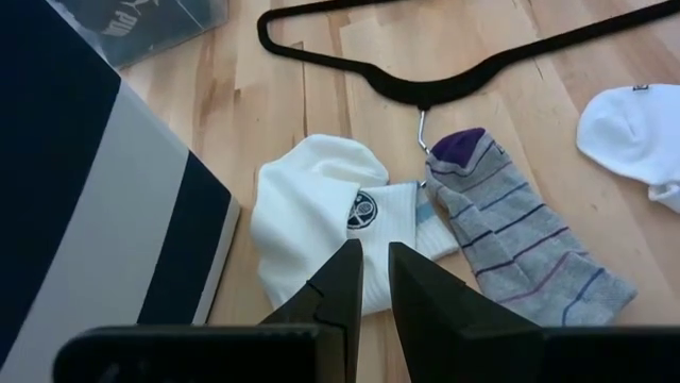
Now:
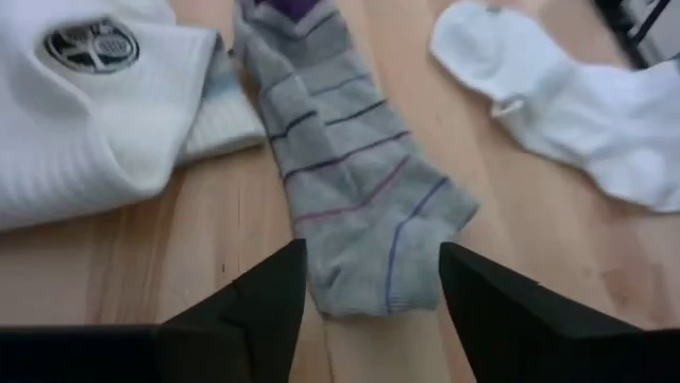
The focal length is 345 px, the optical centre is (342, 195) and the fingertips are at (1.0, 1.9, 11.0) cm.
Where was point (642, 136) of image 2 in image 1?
out of view
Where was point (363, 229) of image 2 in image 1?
[539, 309]
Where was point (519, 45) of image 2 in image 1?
[671, 121]
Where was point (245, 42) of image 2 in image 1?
[437, 191]
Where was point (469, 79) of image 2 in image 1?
[620, 168]
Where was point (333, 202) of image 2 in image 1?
[513, 291]
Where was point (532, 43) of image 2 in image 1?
out of view
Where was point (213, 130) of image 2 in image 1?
[427, 249]
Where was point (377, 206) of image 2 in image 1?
[547, 292]
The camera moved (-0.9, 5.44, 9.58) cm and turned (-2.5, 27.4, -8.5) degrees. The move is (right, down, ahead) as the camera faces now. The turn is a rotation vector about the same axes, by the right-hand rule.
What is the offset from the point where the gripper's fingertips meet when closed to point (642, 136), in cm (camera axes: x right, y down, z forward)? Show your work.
Same point in image 1: out of view, so can't triangulate
Depth ≈ 19.1 cm
Right of the camera ≈ 16.8 cm
Down from the camera ≈ -3.3 cm
Offset = (right, down, depth) - fingertips = (16.8, -3.3, 19.1) - (1.0, 1.9, 11.0) = (15.8, -5.2, 8.1) cm
Between the fingers? no
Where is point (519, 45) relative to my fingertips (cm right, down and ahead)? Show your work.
Same point in image 1: (671, 121)
Lens distortion: small
Without the rotation = (671, 121) rotated by (2.5, -27.4, 8.5) degrees = (450, 153)
Shift in y = 153 - 45 = 108 px
Pixels from centre = 153 - 195 = -42 px
Depth = (focal length · move down - pixels from centre · move ahead) / shift = (345 · 5.44 - (-42) · 9.58) / 108 = (1876.8 - (-402.36)) / 108 = 2279.16 / 108 = 21.1 cm
Right of the camera = (x - centre x) · depth / focal length = (519 - 342) · 21.1 / 345 = 10.8 cm
Down from the camera = (y - centre y) · depth / focal length = (45 - 195) · 21.1 / 345 = -9.2 cm
Offset = (right, down, depth) - fingertips = (10.8, -9.2, 21.1) - (1.0, 1.9, 11.0) = (9.8, -11.1, 10.1) cm
Between the fingers? no
